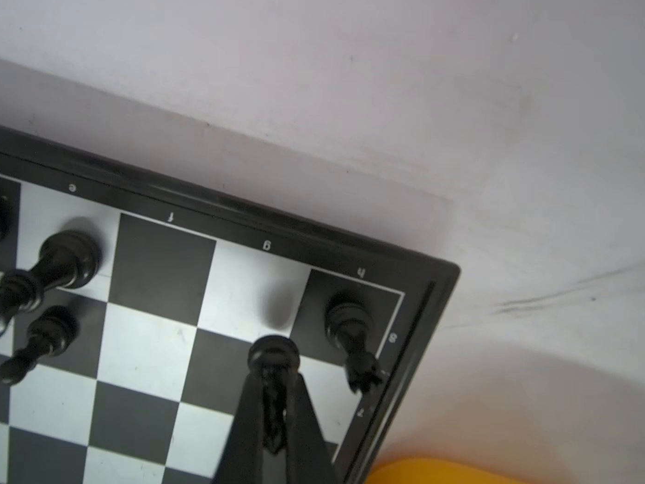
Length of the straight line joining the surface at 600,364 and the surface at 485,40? About 14.8 cm.
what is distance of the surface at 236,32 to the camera About 10.4 cm.
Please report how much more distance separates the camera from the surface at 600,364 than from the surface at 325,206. About 4.2 cm.
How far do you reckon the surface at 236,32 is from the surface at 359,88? About 5.0 cm.
